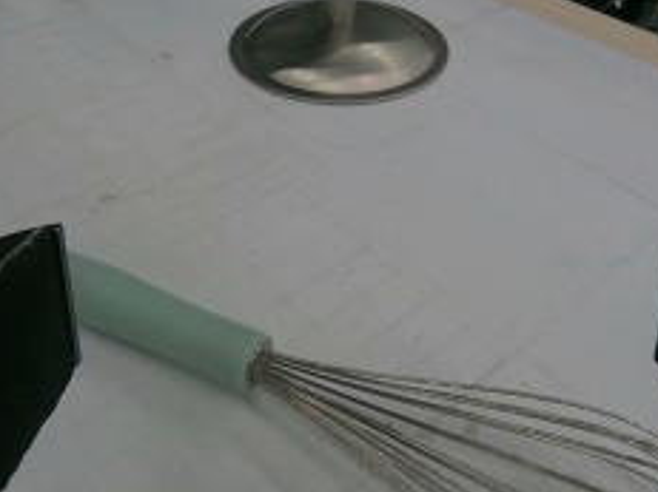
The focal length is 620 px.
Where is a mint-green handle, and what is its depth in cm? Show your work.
Location: (129, 311)
Opposite edges: (149, 348), (171, 296)
Span in the image = sqrt((171 - 149)^2 + (348 - 296)^2) = 56 px
True span: about 2.0 cm
Depth = focal length * true span / span in the image = 620 * 2.0 / 56 = 22.1 cm
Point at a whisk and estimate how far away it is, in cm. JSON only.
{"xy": [545, 482], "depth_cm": 20.4}
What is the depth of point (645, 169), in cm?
32.5
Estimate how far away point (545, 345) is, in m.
0.244
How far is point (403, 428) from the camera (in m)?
0.218
